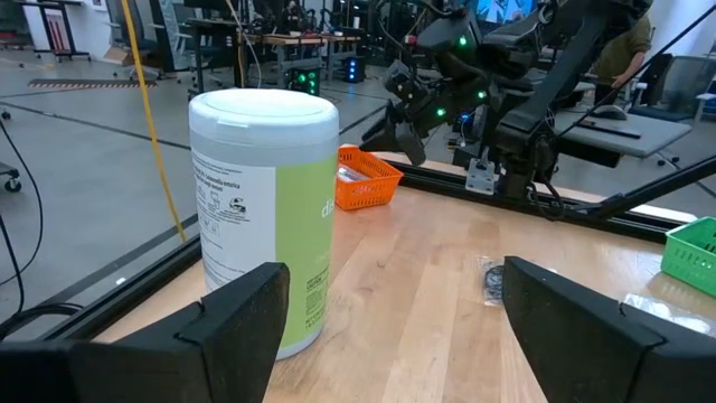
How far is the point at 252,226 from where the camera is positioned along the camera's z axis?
9.88 inches

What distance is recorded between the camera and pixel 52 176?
95.25 inches

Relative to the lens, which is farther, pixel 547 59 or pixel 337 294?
pixel 547 59

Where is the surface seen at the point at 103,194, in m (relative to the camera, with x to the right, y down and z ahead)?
(-1.631, -0.069, 2.274)

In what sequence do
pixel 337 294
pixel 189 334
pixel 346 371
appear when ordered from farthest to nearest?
pixel 337 294, pixel 346 371, pixel 189 334

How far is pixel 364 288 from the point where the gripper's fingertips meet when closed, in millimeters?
319

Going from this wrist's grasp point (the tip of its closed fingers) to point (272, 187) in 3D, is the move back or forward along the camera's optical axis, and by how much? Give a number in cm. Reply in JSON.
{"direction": "forward", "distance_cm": 13.0}

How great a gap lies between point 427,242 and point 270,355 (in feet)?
1.47

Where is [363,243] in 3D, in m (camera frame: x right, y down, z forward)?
(0.003, 0.053, 0.502)

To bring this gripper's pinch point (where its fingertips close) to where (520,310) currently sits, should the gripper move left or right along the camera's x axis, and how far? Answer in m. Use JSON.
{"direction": "right", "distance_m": 0.032}

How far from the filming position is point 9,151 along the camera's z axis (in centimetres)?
263.6

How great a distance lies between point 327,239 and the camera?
0.30 m

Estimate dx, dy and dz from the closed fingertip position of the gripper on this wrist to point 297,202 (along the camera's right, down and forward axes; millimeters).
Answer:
(-55, -21, 143)

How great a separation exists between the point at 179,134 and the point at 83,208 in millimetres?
1446

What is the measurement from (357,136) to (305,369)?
3.46 meters

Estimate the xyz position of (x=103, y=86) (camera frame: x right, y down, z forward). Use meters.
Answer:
(-3.371, -1.549, 4.693)

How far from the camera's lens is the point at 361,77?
5825 millimetres

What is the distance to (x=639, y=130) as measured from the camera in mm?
1049

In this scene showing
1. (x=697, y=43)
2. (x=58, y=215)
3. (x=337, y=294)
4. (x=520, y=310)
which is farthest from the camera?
(x=697, y=43)

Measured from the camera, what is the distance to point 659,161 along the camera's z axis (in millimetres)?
3663

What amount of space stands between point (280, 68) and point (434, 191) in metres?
4.39

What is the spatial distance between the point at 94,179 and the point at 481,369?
9.394ft

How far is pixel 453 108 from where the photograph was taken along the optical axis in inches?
19.73

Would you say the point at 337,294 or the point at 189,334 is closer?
the point at 189,334

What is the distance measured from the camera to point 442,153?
341.1 centimetres

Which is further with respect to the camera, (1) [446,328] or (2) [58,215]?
(2) [58,215]

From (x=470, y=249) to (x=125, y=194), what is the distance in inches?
96.18
